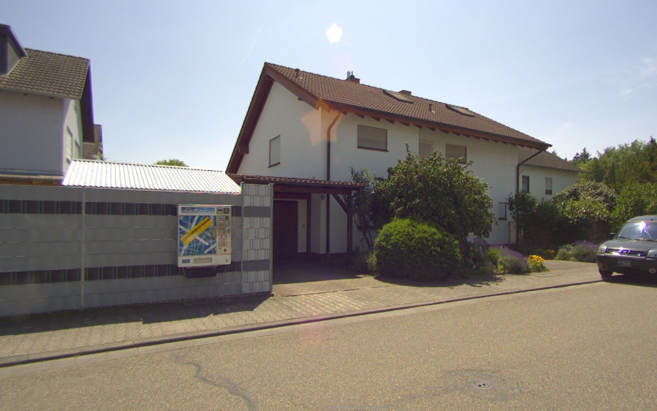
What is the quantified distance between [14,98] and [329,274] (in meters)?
13.0

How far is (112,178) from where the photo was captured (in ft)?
22.1

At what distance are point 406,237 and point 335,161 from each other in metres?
5.45

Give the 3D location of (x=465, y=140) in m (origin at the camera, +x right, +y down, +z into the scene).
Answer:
(6.83, -3.11, 18.31)

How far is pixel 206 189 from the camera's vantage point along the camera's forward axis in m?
7.13

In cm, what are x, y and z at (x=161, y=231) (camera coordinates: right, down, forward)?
(-286, 42, 631)

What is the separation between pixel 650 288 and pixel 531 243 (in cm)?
964

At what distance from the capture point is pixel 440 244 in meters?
9.17

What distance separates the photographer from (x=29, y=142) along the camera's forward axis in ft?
44.2

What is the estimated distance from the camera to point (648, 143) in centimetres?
2630

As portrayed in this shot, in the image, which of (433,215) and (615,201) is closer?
(433,215)

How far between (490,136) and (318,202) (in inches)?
372

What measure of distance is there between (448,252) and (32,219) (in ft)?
27.2

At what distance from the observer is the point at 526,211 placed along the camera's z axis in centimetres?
1833

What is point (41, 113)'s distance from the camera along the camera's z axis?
1365 centimetres

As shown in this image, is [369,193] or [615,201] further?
[615,201]

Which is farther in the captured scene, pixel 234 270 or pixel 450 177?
pixel 450 177

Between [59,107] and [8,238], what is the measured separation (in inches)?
430

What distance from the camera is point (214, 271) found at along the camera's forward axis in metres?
6.62

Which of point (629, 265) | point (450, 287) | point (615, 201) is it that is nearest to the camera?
point (450, 287)

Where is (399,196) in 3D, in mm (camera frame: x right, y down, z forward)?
(2493, -296, 12801)

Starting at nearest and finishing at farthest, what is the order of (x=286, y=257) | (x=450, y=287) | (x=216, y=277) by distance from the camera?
(x=216, y=277) < (x=450, y=287) < (x=286, y=257)

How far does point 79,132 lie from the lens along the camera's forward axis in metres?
20.3
